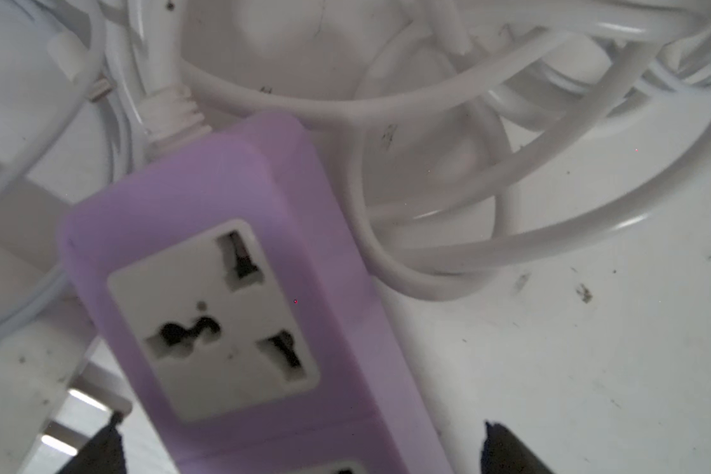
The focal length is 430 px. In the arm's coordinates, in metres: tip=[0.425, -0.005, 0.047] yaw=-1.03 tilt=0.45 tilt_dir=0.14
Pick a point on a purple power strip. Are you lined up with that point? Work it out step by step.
Purple power strip: pixel (249, 173)
Where the gripper would land: (300, 443)
Gap right in the image ~ -0.012 m
Gap up in the image ~ 0.056 m
Image right, in the arm's axes = (cos(yaw), sin(yaw)) = (cos(-1.03), sin(-1.03)) = (0.515, -0.857)
Image up, in the arm's axes = (-sin(yaw), cos(yaw)) = (0.857, 0.515)
Move = gap right * image right + gap up * image up = -0.012 * (0.515, -0.857) + 0.056 * (0.857, 0.515) = (0.042, 0.039) m
Goal = tip + move = (0.425, -0.005) + (0.042, 0.039) = (0.467, 0.034) m
Distance to move = sqrt(0.042**2 + 0.039**2) = 0.057 m
Lined up (within 0.02 m)? 0.057 >= 0.02, so no
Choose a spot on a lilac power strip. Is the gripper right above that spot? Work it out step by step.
Lilac power strip: pixel (211, 258)
Where the gripper would land: (300, 443)
Gap right in the image ~ -0.018 m
Gap up in the image ~ 0.041 m
Image right, in the arm's axes = (cos(yaw), sin(yaw)) = (cos(-1.03), sin(-1.03)) = (0.515, -0.857)
Image up, in the arm's axes = (-sin(yaw), cos(yaw)) = (0.857, 0.515)
Move = gap right * image right + gap up * image up = -0.018 * (0.515, -0.857) + 0.041 * (0.857, 0.515) = (0.026, 0.037) m
Goal = tip + move = (0.425, -0.005) + (0.026, 0.037) = (0.451, 0.032) m
Distance to move = sqrt(0.026**2 + 0.037**2) = 0.045 m
Lined up (within 0.02 m)? 0.045 >= 0.02, so no
